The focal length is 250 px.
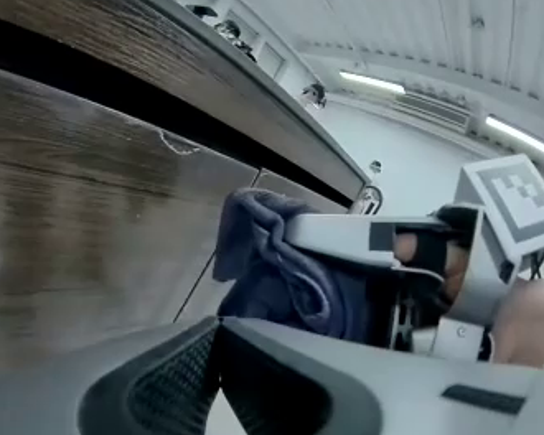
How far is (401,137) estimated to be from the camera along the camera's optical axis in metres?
4.553

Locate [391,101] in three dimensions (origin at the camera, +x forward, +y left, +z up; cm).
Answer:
(453.9, -240.0, 218.2)

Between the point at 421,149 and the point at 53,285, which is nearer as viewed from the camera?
the point at 53,285

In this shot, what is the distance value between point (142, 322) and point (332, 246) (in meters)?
0.299

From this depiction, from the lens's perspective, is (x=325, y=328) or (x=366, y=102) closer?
(x=325, y=328)

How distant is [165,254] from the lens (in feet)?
0.903

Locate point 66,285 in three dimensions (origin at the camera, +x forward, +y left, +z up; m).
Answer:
(0.196, 0.203, -0.075)

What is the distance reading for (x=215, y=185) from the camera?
272mm

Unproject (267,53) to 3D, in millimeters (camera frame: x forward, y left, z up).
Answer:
(4236, -43, 3103)

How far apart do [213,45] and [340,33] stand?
444.1cm

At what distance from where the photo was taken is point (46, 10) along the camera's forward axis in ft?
0.267

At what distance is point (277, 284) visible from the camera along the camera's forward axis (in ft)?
0.589

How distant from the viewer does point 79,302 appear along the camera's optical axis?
8.59 inches

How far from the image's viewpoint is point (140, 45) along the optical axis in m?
0.138

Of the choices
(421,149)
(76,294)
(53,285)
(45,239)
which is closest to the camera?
(45,239)

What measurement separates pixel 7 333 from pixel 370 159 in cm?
535.5

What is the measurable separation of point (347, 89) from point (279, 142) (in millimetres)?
5951

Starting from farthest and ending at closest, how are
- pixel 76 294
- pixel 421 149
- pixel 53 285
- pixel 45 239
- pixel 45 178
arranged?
pixel 421 149
pixel 76 294
pixel 53 285
pixel 45 239
pixel 45 178

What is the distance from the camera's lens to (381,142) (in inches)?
187.69

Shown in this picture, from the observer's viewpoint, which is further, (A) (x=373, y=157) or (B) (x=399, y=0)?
(A) (x=373, y=157)

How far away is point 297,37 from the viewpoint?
161.96 inches

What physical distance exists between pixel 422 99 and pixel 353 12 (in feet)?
6.203

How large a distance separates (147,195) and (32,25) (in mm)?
167
